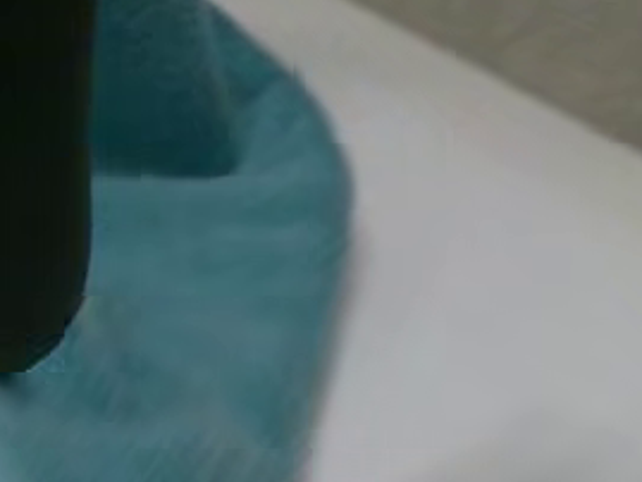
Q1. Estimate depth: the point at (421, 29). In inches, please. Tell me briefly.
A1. From the viewpoint of this photo, the point at (421, 29) is 33.7 inches away.

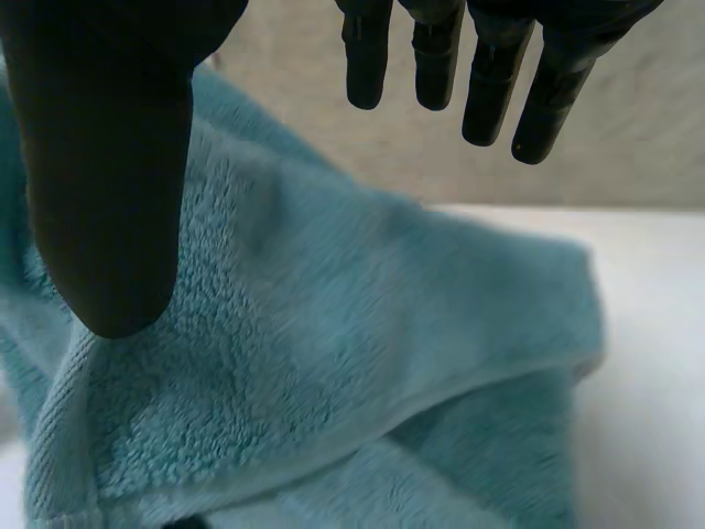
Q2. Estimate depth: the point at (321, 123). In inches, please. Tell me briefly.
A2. From the viewpoint of this photo, the point at (321, 123) is 29.7 inches away.

